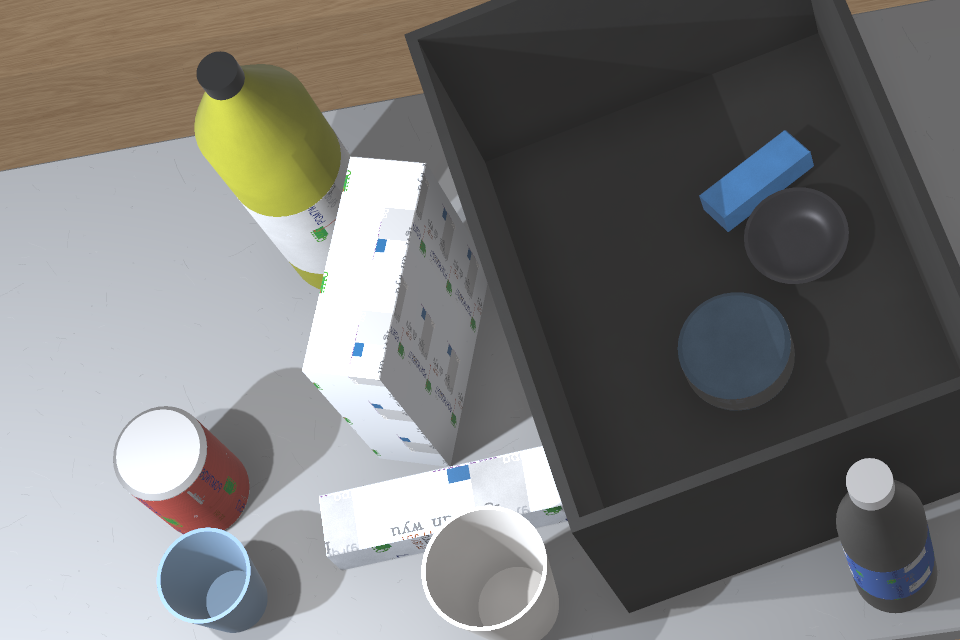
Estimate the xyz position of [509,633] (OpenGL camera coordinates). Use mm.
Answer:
(21, -224, -1742)

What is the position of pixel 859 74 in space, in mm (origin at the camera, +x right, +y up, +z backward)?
(266, 172, -1714)

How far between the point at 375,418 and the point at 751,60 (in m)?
0.43

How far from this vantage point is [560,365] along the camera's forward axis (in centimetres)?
188.7

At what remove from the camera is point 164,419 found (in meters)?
1.83

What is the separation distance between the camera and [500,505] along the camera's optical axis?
1.82 metres

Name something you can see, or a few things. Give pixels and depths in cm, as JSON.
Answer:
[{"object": "block", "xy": [756, 180], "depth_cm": 187.2}, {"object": "cup", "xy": [211, 581], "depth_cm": 188.6}]

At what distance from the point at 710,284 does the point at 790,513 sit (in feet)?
0.79

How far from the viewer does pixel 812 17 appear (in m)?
1.91

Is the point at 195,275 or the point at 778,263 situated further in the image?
the point at 195,275

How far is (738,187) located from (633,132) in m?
0.11

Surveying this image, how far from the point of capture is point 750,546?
68.90 inches

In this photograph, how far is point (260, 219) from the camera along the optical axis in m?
1.83

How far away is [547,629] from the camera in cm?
180.7

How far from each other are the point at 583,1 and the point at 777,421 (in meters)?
0.34

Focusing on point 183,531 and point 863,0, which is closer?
point 183,531

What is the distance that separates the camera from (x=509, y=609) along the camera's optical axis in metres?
1.83
